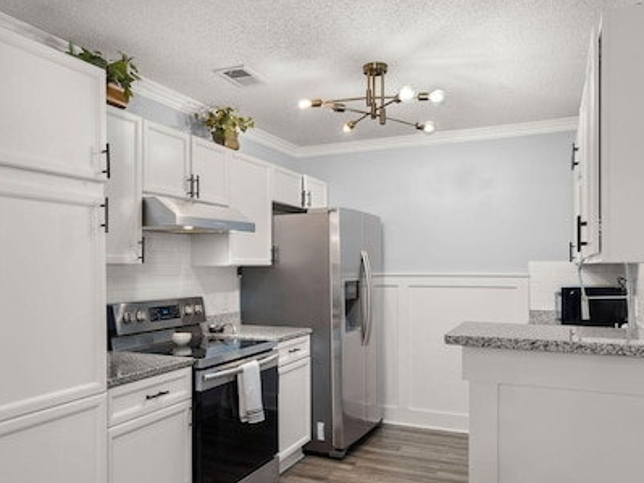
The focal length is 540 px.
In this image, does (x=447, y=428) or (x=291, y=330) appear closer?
(x=291, y=330)

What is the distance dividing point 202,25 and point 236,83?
81cm

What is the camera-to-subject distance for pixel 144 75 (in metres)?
3.30

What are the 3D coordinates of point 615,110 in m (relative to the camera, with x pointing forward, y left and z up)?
(1.58, -0.82, 0.36)

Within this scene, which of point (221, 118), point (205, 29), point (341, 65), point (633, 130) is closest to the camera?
point (633, 130)

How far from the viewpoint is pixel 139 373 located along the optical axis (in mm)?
2338

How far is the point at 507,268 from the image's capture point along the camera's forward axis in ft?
15.0

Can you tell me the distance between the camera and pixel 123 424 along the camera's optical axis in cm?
225

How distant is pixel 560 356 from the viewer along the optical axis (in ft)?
5.28

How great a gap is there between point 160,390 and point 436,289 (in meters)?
2.89

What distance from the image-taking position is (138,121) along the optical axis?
291 cm

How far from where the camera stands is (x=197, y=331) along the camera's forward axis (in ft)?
12.1

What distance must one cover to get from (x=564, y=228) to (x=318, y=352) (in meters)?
2.21

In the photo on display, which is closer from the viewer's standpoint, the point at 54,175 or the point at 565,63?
the point at 54,175

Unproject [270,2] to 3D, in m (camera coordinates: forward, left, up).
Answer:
(2.43, 0.23, 1.04)

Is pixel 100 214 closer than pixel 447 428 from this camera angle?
Yes

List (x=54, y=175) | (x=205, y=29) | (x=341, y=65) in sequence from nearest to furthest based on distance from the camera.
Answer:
1. (x=54, y=175)
2. (x=205, y=29)
3. (x=341, y=65)

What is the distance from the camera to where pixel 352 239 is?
4.22 metres

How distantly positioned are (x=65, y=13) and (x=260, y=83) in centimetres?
124

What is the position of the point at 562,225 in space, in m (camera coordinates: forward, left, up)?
(4.43, -1.92, 0.12)

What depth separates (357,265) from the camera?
430 centimetres

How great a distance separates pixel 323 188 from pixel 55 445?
3524mm

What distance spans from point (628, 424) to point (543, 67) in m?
2.35
